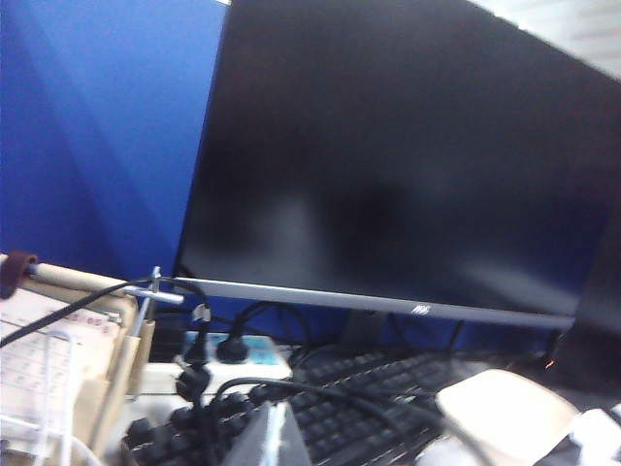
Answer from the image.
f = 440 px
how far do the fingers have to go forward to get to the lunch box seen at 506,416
23.4 cm
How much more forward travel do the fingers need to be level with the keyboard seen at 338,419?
24.1 cm
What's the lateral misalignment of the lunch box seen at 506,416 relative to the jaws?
right 19.3 cm
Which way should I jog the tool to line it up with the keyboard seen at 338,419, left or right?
right
